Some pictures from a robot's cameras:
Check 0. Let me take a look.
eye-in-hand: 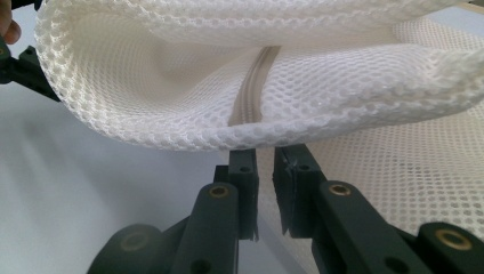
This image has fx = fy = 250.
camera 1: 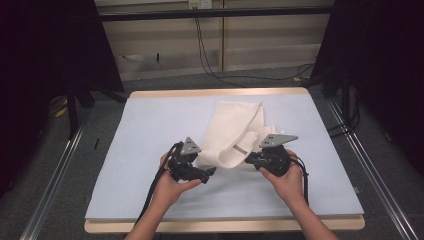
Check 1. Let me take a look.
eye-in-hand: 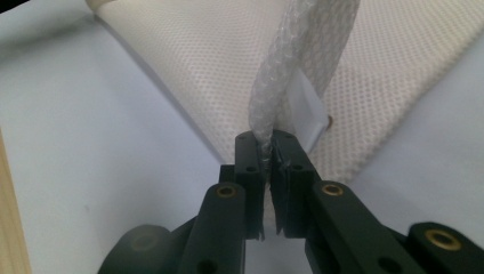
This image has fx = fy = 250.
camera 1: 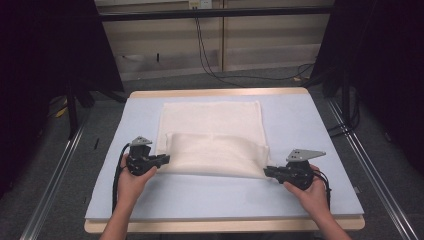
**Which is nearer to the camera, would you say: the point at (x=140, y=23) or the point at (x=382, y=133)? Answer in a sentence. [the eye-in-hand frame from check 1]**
In the comparison between the point at (x=140, y=23) and the point at (x=382, y=133), the closer to the camera is the point at (x=382, y=133).

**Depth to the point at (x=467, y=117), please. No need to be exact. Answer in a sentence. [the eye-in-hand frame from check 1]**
Along the camera's viewing axis, the point at (x=467, y=117) is 6 in out.

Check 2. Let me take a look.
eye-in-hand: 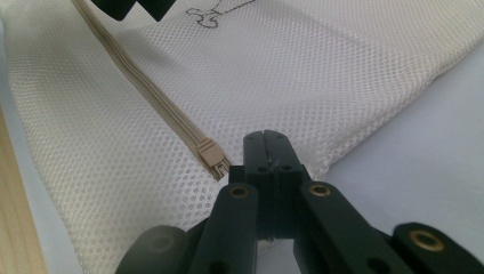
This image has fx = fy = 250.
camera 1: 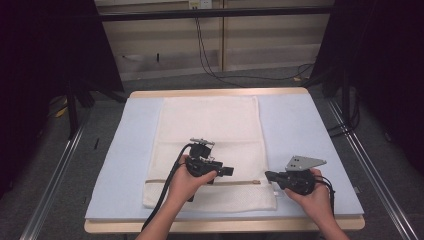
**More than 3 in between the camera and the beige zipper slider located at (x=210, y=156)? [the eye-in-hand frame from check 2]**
yes

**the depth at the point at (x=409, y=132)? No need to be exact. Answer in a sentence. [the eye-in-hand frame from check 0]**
Seen from the camera, the point at (x=409, y=132) lies at a depth of 7 in.

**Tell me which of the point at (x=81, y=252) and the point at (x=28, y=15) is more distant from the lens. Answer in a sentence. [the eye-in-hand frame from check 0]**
Comparing the point at (x=28, y=15) and the point at (x=81, y=252), the more distant object is the point at (x=28, y=15).

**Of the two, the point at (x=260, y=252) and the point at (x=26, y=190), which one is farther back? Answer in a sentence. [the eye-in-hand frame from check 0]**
Comparing the point at (x=260, y=252) with the point at (x=26, y=190), the object at greater depth is the point at (x=26, y=190).

